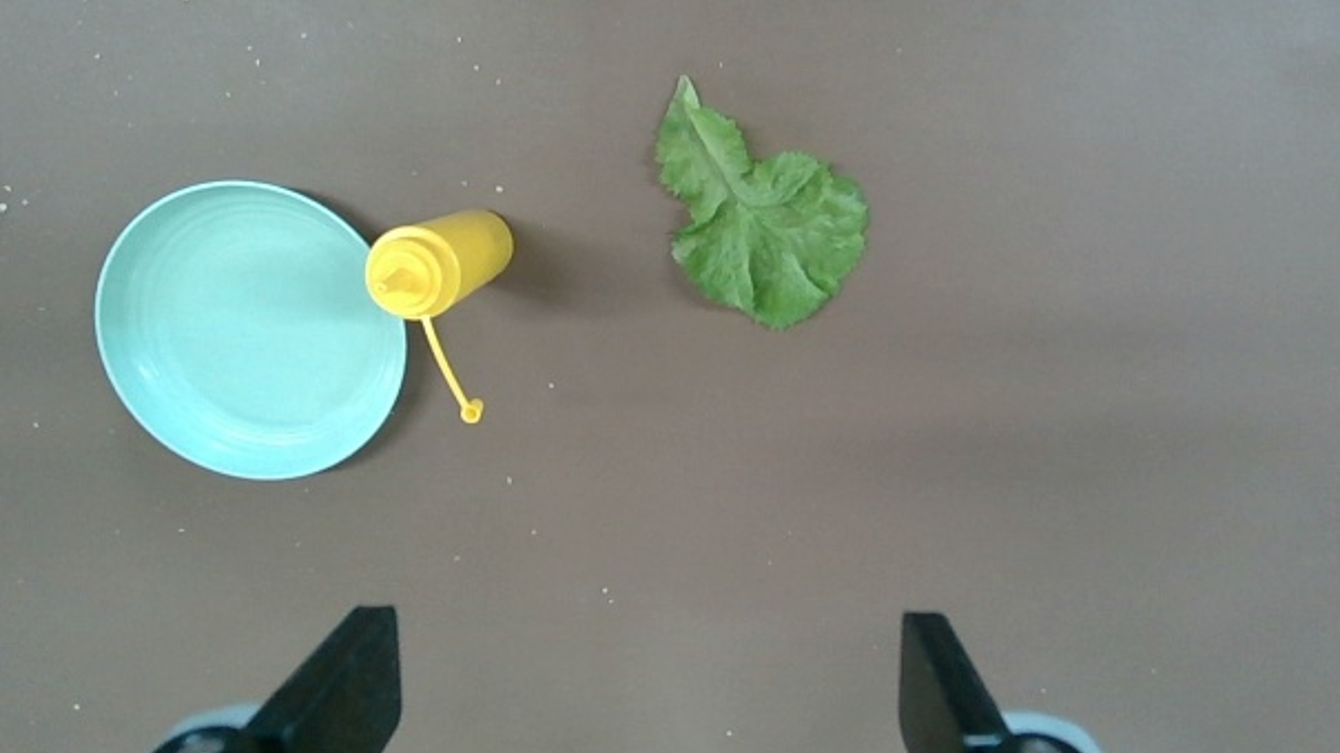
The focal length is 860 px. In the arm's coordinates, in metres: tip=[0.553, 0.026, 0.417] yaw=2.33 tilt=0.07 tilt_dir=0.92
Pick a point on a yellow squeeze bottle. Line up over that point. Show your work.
Yellow squeeze bottle: at (426, 266)
Going straight down, the gripper lands at: (685, 295)
Error right in the picture ≈ -0.123 m
Error up in the picture ≈ 0.040 m
Picture right, in the arm's axes = (cos(yaw), sin(yaw)) = (cos(2.33), sin(2.33)) = (-0.688, 0.725)
Picture up, in the arm's axes = (-sin(yaw), cos(yaw)) = (-0.725, -0.688)
Move = error right × picture right + error up × picture up = -0.123 × (-0.688, 0.725) + 0.040 × (-0.725, -0.688) = (0.056, -0.117) m
New position = tip + move = (0.553, 0.026) + (0.056, -0.117) = (0.609, -0.091) m
Distance to move = √(0.056² + (-0.117)²) = 0.130 m
Lined up to begin with (within 0.02 m)? 0.130 ≥ 0.02, so no
